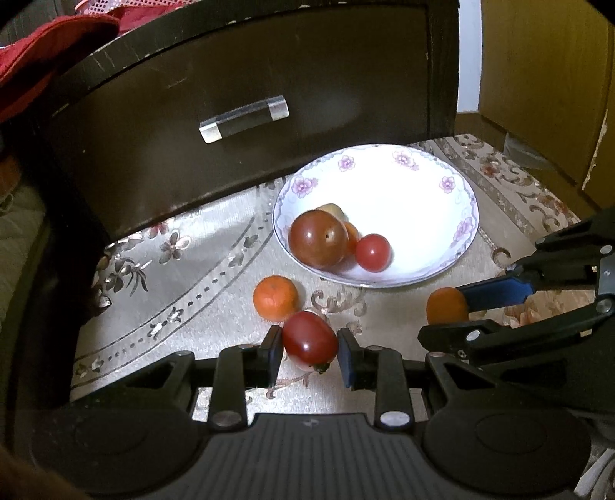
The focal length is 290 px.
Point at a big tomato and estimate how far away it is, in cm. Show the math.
Position in the image: (317, 239)
Endpoints: (297, 218), (340, 261)
Size in the image = sqrt((340 - 297)^2 + (261 - 218)^2) = 61 px
Physical size ≈ 4.1 cm
Distance from the camera = focal length * physical size / size in the image = 290 * 4.1 / 61 = 19.5 cm
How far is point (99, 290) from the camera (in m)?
0.275
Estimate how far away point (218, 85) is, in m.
0.227
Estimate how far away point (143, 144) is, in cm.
24.5
